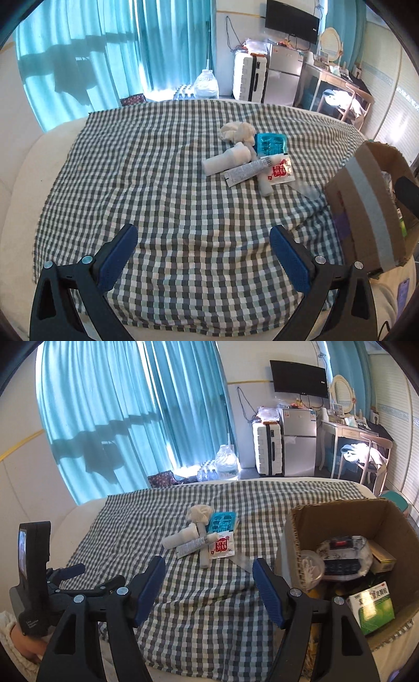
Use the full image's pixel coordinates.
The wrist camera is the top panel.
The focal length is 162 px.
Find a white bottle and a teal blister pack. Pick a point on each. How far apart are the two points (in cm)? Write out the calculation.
White bottle: at (228, 161), depth ≈ 31.0 cm
Teal blister pack: at (271, 143), depth ≈ 32.9 cm
Gap across the image ≈ 11.1 cm
Depth gap = 32.9 - 31.0 = 1.9 cm
Straight-line distance = sqrt(gap across the image^2 + depth gap^2) = sqrt(11.1^2 + 1.9^2) = 11.3 cm
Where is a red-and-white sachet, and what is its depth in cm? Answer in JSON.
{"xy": [281, 171], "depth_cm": 30.4}
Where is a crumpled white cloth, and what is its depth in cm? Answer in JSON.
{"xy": [237, 131], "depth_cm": 33.3}
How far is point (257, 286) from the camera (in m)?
0.197
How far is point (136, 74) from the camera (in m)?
1.509
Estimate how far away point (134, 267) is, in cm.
21.4
